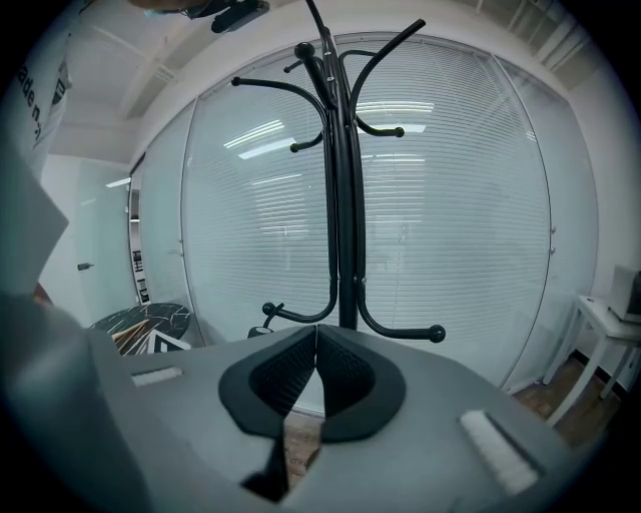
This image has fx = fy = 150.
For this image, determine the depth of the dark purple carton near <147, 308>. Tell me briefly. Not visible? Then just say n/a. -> n/a
